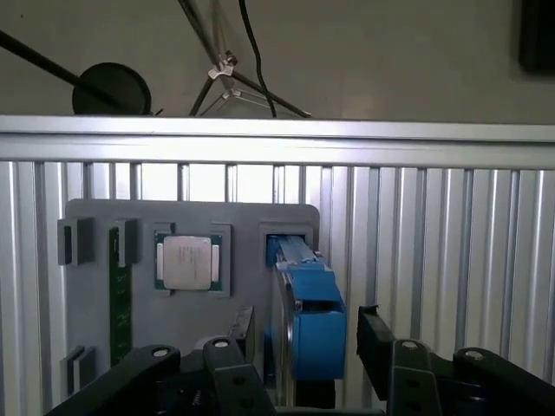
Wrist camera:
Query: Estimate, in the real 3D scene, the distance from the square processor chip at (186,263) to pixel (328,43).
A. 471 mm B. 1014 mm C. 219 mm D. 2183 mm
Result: B.
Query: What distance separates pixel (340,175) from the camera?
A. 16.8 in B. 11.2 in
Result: B.
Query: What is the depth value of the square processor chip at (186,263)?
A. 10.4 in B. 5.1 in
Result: A.
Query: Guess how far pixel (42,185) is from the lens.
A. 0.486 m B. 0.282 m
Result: B.
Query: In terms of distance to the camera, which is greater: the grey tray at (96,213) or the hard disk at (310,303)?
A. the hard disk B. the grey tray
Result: B.
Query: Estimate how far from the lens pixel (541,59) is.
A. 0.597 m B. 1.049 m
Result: B.
